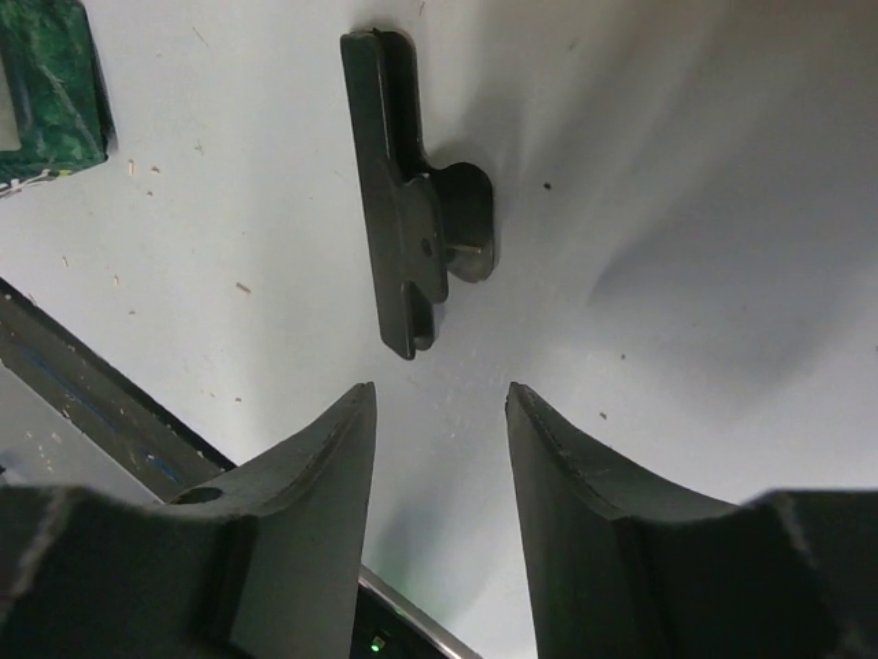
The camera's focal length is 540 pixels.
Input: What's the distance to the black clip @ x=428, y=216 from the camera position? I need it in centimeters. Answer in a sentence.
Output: Looking through the camera, the black clip @ x=428, y=216 is about 14.7 centimeters away.
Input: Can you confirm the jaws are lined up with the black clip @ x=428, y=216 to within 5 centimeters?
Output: Yes.
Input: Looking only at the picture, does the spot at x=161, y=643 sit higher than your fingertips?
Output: No.
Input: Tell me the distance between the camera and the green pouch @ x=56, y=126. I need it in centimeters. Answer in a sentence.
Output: In camera coordinates, the green pouch @ x=56, y=126 has a depth of 21.3 centimeters.
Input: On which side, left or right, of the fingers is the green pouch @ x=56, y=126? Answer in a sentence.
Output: With respect to the fingers, the green pouch @ x=56, y=126 is located on the left.
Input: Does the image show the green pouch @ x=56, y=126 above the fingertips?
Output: Yes.
